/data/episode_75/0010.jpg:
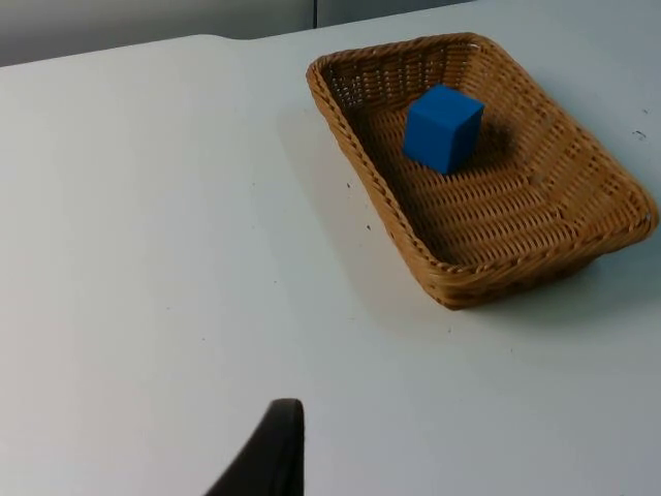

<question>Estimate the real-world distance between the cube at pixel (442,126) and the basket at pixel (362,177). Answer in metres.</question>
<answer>0.090</answer>
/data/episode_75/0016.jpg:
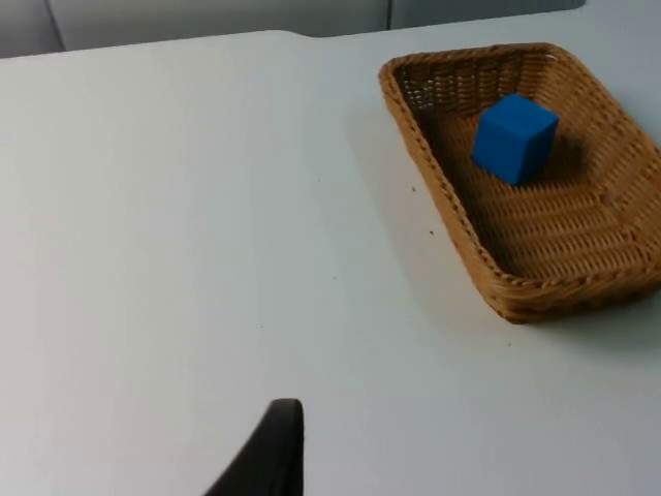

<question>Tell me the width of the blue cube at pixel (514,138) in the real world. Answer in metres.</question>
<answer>0.071</answer>
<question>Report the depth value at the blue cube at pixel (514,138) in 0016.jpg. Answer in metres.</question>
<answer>0.538</answer>
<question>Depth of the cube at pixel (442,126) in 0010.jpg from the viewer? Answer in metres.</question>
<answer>0.543</answer>
